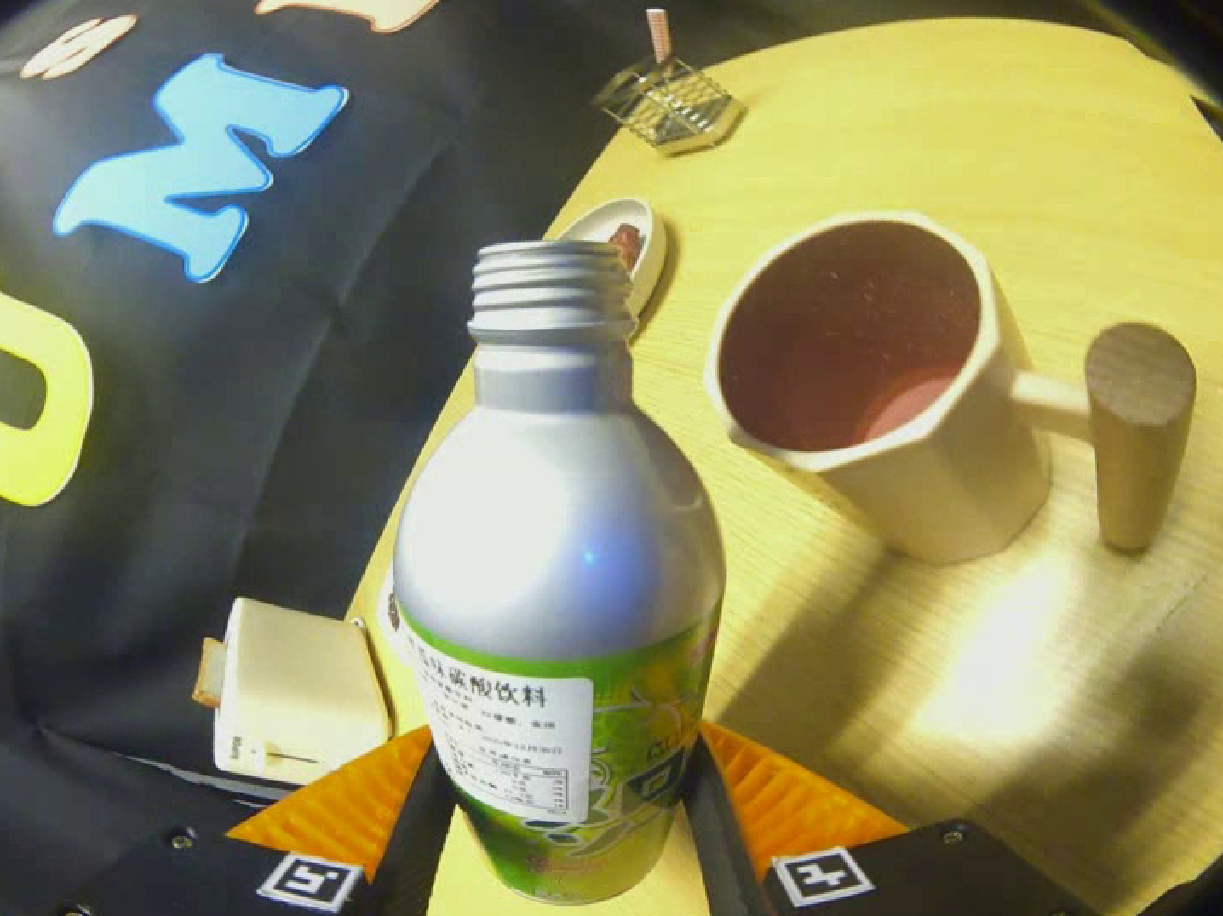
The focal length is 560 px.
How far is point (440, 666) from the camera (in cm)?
9.3
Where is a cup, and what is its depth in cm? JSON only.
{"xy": [874, 385], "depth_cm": 18.1}
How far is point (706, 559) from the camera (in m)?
0.093
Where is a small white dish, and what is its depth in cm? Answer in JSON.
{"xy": [625, 211], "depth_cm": 41.3}
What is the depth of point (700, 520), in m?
0.094
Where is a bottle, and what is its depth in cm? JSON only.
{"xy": [557, 538], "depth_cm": 8.2}
